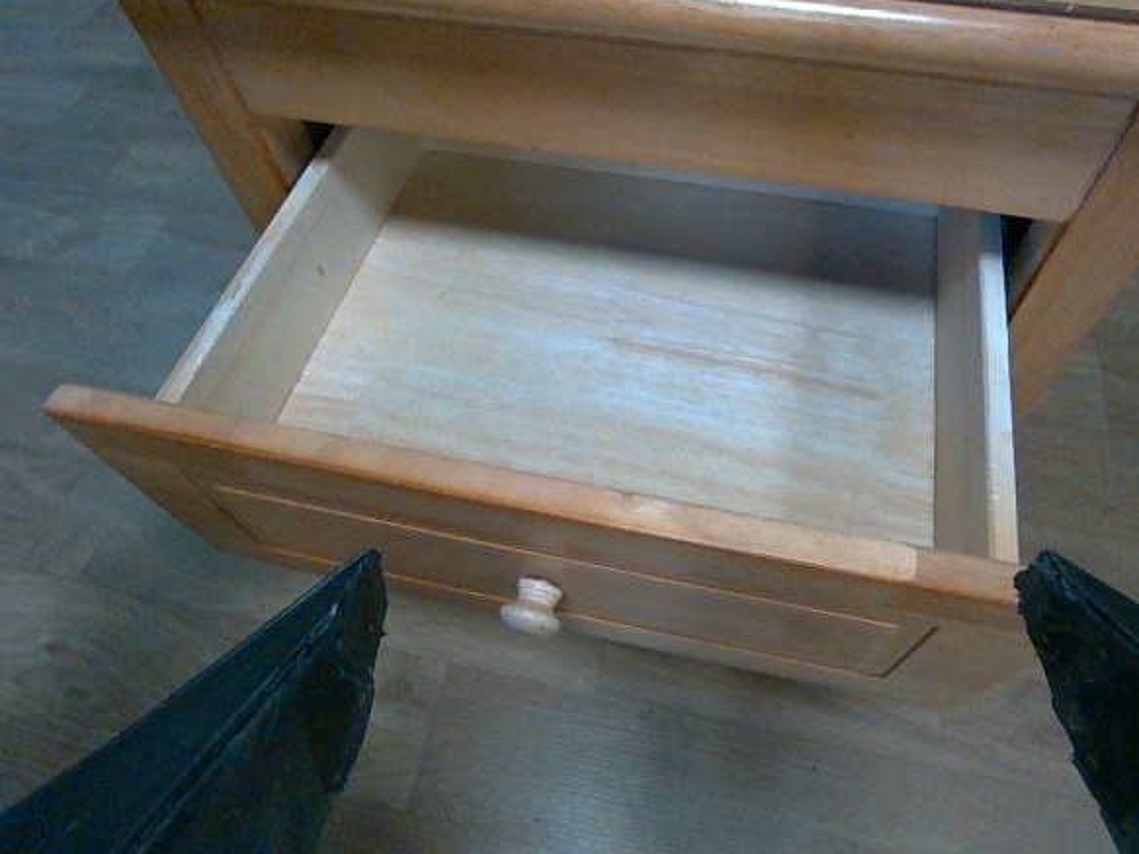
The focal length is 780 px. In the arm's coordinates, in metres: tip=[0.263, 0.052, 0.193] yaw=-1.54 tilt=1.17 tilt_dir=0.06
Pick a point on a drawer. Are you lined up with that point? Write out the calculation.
Drawer: at (548, 501)
Where the gripper would land if lowered straight down: below the picture
Error right in the picture ≈ -0.039 m
Error up in the picture ≈ 0.082 m
Picture right, in the arm's axes = (cos(yaw), sin(yaw)) = (cos(-1.54), sin(-1.54)) = (0.031, -1.000)
Picture up, in the arm's axes = (-sin(yaw), cos(yaw)) = (1.000, 0.031)
Move = error right · picture right + error up · picture up = -0.039 · (0.031, -1.000) + 0.082 · (1.000, 0.031) = (0.081, 0.042) m
Goal = tip + move = (0.263, 0.052) + (0.081, 0.042) = (0.344, 0.094) m
Length of the move = √(0.081² + 0.042²) = 0.091 m
Lined up (within 0.02 m)? 0.091 ≥ 0.02, so no
